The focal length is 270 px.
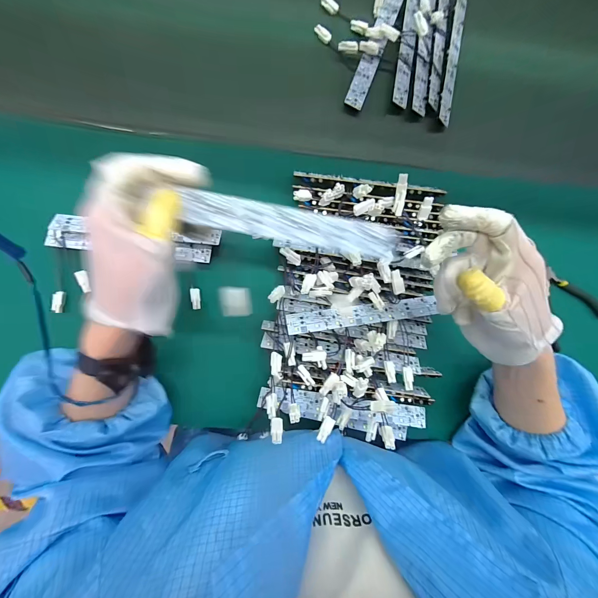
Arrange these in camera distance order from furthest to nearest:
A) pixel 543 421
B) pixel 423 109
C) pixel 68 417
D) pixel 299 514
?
1. pixel 423 109
2. pixel 543 421
3. pixel 68 417
4. pixel 299 514

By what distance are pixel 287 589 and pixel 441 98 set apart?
1.717 feet

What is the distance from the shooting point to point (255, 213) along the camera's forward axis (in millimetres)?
204

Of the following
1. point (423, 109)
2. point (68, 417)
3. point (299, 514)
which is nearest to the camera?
point (299, 514)

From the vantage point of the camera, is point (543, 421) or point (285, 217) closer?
point (285, 217)

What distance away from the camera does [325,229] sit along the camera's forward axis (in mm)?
212

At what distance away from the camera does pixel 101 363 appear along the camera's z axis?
0.746ft

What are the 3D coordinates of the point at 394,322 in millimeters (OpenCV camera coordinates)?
(114, 28, 325)

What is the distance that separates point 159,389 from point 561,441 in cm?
42.6

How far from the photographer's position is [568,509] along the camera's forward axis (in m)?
0.265

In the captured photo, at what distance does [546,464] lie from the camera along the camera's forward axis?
0.927 ft

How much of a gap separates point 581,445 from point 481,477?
0.347 ft

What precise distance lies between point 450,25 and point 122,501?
68.1 centimetres

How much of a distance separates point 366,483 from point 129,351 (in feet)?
0.754

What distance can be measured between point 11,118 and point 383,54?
18.47 inches

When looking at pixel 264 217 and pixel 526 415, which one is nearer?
pixel 264 217

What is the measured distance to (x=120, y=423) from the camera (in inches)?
10.13

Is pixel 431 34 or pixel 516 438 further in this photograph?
pixel 431 34

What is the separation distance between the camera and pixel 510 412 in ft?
0.985

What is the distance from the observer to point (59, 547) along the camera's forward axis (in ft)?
0.675

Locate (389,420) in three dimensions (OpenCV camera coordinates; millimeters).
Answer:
(111, 149, 332)

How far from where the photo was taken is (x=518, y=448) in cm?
28.6

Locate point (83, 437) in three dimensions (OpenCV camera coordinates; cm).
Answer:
(-18.5, 11.9, 23.3)
